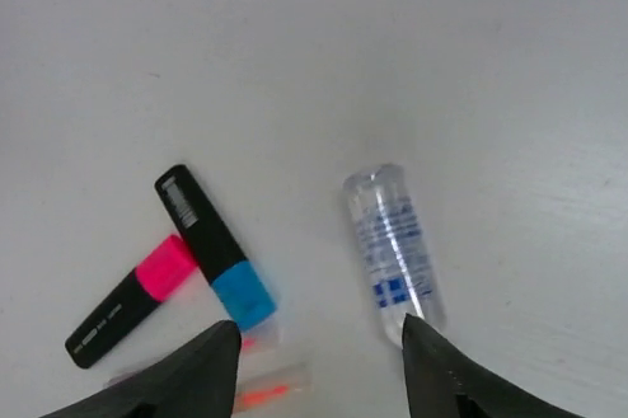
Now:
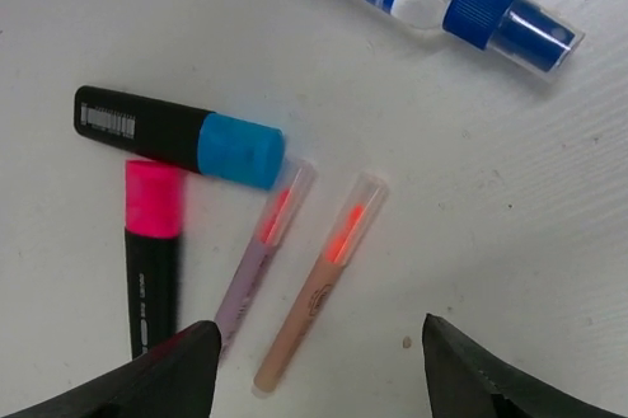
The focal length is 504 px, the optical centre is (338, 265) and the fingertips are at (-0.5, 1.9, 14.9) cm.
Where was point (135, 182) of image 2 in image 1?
[165, 251]
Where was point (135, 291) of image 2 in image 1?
[105, 309]
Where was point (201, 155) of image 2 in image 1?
[220, 279]
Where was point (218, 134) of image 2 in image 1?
[240, 277]
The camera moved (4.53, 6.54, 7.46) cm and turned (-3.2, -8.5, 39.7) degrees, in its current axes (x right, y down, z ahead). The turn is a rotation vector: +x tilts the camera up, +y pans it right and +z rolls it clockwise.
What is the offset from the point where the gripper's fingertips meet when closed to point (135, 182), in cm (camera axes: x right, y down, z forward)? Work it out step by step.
In image 1: (165, 251)
Lens distortion: small
With the camera's turn undone = (165, 251) rotated by (3.2, 8.5, -39.7) degrees = (260, 311)
Parallax in y = 311 - 182 = 129 px
Pixels from centre = 311 - 265 = 46 px
Depth = (focal length × move down - pixels from centre × move ahead) / parallax = (504 × 6.54 - 46 × 7.46) / 129 = (3296.16 - 343.16) / 129 = 2953 / 129 = 22.9 cm
Right of the camera = (x - centre x) × depth / focal length = (135 - 338) × 22.9 / 504 = -9.2 cm
Down from the camera = (y - centre y) × depth / focal length = (182 - 265) × 22.9 / 504 = -3.8 cm
From the fingertips = (right, down, depth) - fingertips = (-9.2, -3.8, 22.9) - (-0.5, 1.9, 14.9) = (-8.7, -5.7, 8.0) cm
Between the fingers? no
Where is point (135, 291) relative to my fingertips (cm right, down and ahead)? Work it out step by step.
In image 1: (105, 309)
Lens distortion: small
With the camera's turn undone = (105, 309) rotated by (3.2, 8.5, -39.7) degrees = (254, 388)
Parallax in x = 254 - 135 = 119 px
Pixels from centre = 254 - 338 = -84 px
Depth = (focal length × move right - pixels from centre × move ahead) / parallax = (504 × 4.53 - (-84) × 7.46) / 119 = (2283.12 - (-626.64)) / 119 = 2909.76 / 119 = 24.5 cm
Right of the camera = (x - centre x) × depth / focal length = (135 - 338) × 24.5 / 504 = -9.9 cm
Down from the camera = (y - centre y) × depth / focal length = (291 - 265) × 24.5 / 504 = 1.3 cm
From the fingertips = (right, down, depth) - fingertips = (-9.9, 1.3, 24.5) - (-0.5, 1.9, 14.9) = (-9.4, -0.6, 9.6) cm
Between the fingers? no
